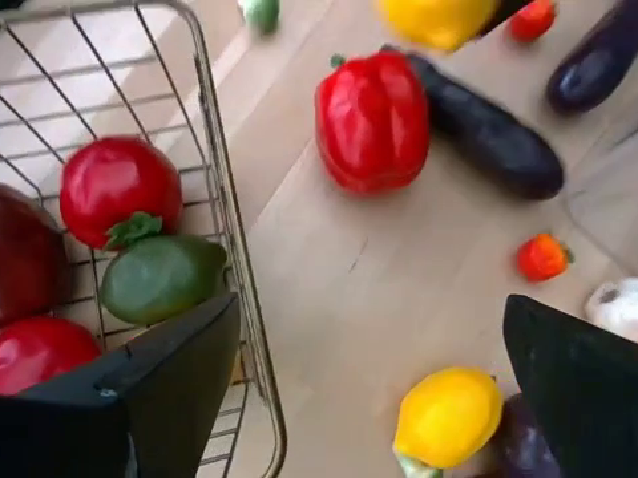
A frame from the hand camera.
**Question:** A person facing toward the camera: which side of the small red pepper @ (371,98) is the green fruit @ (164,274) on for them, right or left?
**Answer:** Right

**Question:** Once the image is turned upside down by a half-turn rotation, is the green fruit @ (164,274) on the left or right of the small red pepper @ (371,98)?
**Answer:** Right

